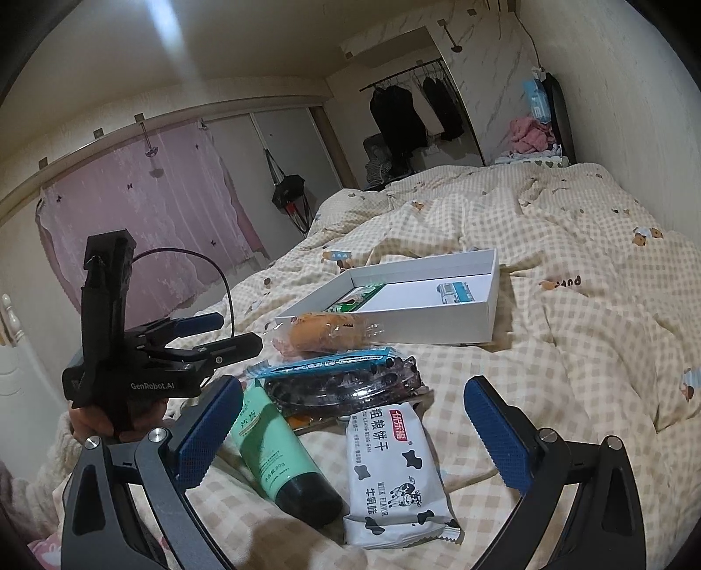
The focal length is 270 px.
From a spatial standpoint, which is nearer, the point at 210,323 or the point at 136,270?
the point at 210,323

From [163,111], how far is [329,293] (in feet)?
5.947

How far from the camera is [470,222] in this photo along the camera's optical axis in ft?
1.421

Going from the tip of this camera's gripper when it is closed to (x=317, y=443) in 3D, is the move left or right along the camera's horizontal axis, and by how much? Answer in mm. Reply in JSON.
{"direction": "left", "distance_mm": 26}

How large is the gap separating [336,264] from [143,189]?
155.7cm

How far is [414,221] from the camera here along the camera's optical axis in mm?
501

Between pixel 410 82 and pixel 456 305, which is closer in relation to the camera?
pixel 456 305

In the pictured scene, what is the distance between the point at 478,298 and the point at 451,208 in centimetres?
27.0

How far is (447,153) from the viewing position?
2296 millimetres

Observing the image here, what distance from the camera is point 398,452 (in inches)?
5.15

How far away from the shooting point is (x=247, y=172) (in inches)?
73.11

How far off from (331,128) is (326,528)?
331.4 centimetres

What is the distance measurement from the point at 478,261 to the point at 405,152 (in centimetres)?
239.2

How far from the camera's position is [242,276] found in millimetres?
1828

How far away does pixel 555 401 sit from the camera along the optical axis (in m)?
0.129

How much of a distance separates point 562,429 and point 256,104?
2.598 m

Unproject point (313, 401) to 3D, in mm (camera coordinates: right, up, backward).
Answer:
(-28, -71, -178)

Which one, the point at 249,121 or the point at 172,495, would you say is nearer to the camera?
the point at 172,495

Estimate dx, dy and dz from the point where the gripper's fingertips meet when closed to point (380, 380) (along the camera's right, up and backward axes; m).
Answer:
(0.017, -0.015, -0.041)

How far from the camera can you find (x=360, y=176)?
9.586 feet

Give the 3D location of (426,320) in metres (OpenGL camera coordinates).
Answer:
(0.065, -0.018, -0.234)

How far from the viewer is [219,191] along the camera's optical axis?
1653 mm

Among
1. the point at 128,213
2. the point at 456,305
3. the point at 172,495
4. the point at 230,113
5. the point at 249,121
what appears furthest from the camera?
the point at 249,121

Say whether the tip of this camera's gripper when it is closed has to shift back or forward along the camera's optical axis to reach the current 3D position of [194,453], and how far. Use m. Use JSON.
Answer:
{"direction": "back", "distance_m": 0.065}

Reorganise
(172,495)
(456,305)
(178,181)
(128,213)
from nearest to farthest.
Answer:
(172,495)
(456,305)
(128,213)
(178,181)

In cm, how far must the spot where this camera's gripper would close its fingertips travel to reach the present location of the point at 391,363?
5.7

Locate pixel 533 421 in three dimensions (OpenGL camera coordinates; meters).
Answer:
(0.106, -0.072, -0.122)
